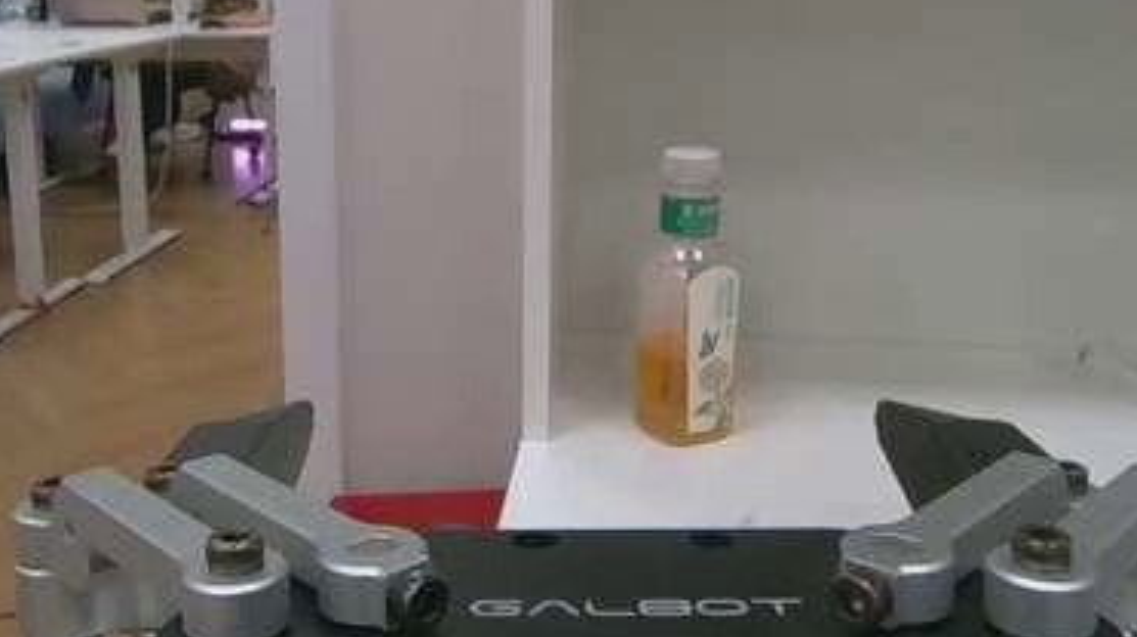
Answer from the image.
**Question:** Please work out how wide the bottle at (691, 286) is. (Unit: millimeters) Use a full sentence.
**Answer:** The span of the bottle at (691, 286) from edge to edge is 69 millimeters.

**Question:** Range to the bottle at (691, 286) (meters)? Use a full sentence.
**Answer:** Measured from the camera, the bottle at (691, 286) is 0.81 meters away.

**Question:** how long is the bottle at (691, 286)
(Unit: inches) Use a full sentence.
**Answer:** The longest visible dimension of the bottle at (691, 286) is 8 inches.

